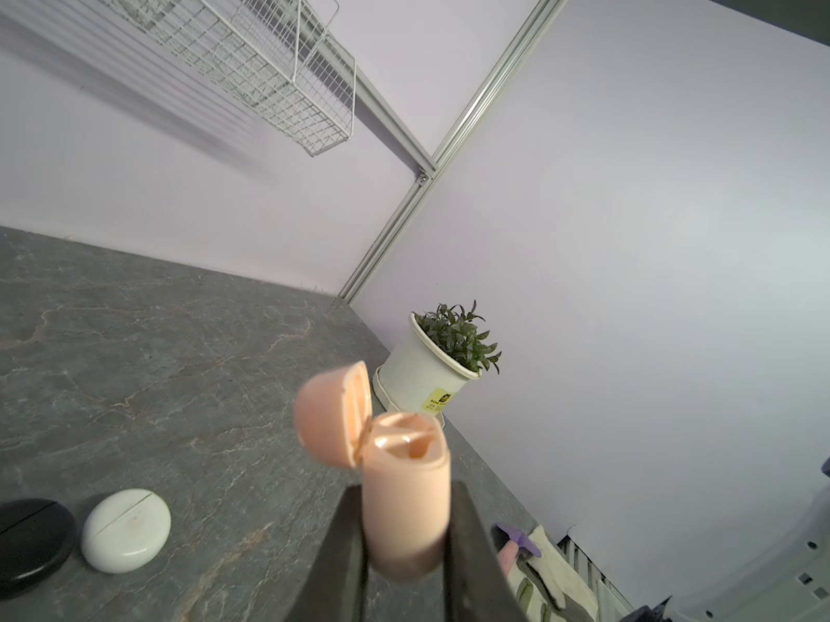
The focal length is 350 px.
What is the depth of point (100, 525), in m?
0.224
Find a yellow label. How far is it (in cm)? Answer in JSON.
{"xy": [437, 400], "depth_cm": 61.7}
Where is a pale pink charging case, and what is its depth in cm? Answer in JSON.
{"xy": [396, 443], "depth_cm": 7.8}
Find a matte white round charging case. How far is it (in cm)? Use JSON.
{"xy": [126, 527], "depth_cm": 23.1}
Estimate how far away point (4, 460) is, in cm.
23.4
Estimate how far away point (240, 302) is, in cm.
58.2
